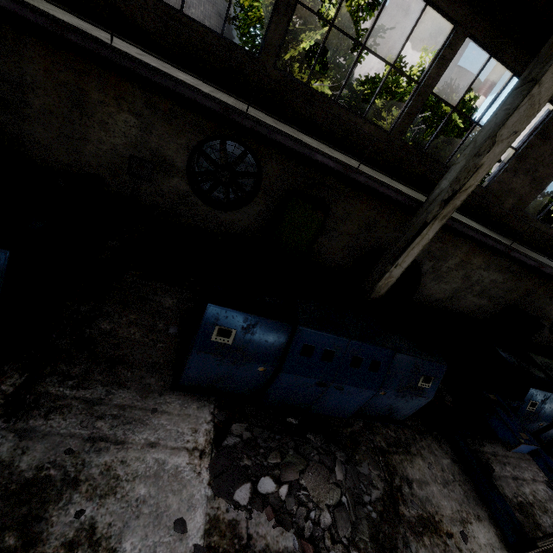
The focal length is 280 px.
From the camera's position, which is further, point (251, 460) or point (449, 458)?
point (449, 458)

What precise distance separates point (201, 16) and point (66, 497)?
7311 cm

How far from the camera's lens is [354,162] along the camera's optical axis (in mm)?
6910

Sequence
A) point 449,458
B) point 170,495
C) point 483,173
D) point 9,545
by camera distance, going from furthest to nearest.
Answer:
point 449,458, point 483,173, point 170,495, point 9,545

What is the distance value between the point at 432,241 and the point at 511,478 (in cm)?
713

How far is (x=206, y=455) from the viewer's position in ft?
13.8

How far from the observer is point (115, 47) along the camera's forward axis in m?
4.46

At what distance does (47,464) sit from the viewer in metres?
3.38

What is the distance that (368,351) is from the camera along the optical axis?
5055mm

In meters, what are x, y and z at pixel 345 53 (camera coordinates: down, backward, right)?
(-9.10, -11.27, 2.80)

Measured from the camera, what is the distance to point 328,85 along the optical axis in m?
12.2

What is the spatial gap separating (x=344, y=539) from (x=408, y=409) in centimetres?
295

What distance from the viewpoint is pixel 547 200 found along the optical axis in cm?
1881

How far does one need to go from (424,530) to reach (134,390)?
17.8ft

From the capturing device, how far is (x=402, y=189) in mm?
6605

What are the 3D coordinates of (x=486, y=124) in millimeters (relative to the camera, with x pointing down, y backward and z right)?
(-3044, -5551, 4224)

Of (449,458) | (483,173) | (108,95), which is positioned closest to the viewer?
(483,173)

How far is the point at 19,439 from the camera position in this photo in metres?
3.45

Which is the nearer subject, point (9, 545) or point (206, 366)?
point (9, 545)

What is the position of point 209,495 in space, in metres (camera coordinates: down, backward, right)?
(3.03, -3.83, -0.93)

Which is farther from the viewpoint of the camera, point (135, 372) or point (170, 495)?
point (135, 372)

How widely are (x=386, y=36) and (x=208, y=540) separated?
87164 mm

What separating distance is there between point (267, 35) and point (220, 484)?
29.4ft
